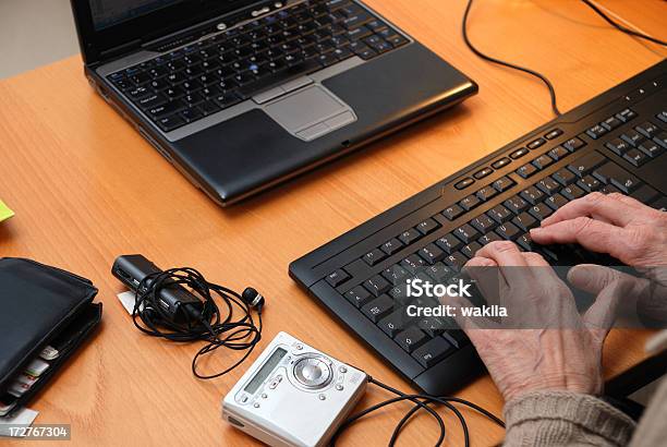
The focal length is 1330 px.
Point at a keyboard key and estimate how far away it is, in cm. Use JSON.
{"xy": [617, 177], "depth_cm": 93.5}
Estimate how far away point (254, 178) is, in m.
0.923
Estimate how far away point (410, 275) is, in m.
0.856
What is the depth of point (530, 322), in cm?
83.2
